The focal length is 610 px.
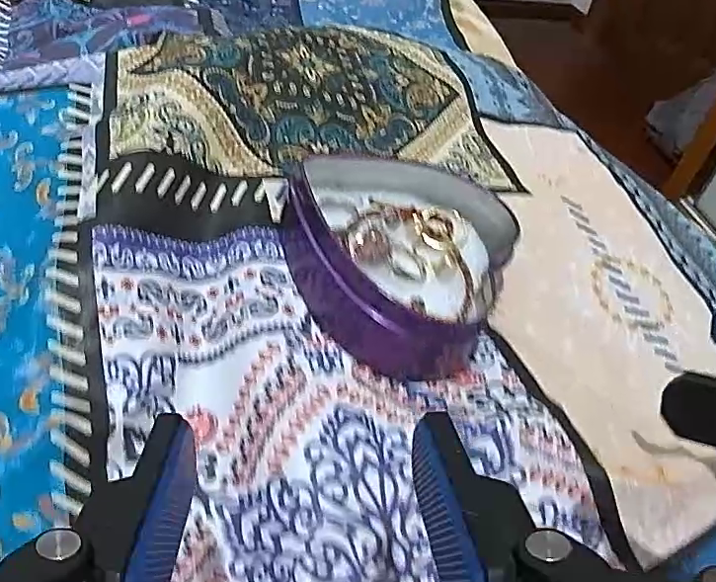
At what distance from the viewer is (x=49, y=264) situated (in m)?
0.21

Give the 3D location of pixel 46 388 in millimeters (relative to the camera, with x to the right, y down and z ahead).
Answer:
(-103, 33, 182)

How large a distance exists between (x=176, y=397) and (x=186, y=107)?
137 mm

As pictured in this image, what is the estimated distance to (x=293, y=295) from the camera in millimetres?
237

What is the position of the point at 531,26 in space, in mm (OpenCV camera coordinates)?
(653, -959, 2014)

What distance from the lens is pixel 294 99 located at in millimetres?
314

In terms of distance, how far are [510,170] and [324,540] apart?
258mm

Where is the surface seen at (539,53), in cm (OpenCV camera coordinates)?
(62.3, -78.8, 187.0)

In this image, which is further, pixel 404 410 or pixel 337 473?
pixel 404 410

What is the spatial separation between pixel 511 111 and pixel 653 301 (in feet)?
0.58

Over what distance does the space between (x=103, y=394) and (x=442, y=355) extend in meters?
0.12

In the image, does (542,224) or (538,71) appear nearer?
(542,224)

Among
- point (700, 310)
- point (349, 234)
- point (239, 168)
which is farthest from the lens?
point (700, 310)

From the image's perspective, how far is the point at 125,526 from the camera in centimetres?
8.1

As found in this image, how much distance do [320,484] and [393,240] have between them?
0.10 metres

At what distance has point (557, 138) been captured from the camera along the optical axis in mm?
405

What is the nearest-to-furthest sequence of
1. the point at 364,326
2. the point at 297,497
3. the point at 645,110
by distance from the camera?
the point at 297,497, the point at 364,326, the point at 645,110

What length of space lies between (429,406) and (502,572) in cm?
14.6

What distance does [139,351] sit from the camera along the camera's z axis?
0.669 ft

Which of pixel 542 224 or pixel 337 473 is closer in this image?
pixel 337 473

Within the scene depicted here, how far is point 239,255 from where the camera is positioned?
0.804ft

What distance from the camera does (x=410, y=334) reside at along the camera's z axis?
0.21 meters

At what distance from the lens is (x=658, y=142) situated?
1.57 metres
